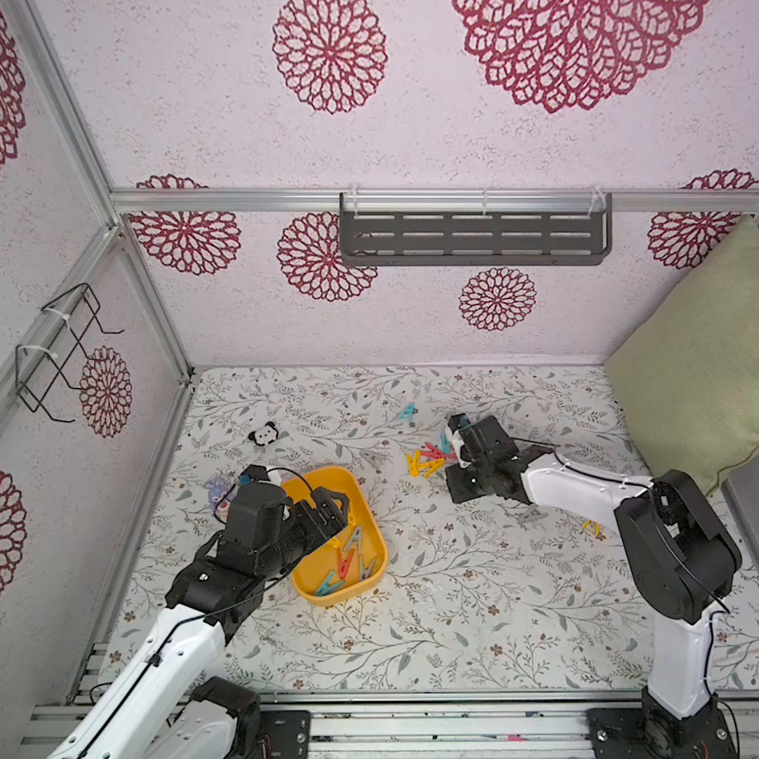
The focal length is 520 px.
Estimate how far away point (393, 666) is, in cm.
82.6
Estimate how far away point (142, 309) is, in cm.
110.3
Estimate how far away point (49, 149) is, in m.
0.830
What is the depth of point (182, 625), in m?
0.518
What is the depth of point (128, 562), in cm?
95.4
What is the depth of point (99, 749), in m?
0.428
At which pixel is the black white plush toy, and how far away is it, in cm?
(262, 435), 109.0 cm
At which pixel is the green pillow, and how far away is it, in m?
(742, 356), 0.865 m
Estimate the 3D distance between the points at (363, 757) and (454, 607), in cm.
25.7
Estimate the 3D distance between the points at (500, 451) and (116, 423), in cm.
74.3
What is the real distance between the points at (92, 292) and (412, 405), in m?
0.640
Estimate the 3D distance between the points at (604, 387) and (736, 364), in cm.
34.5
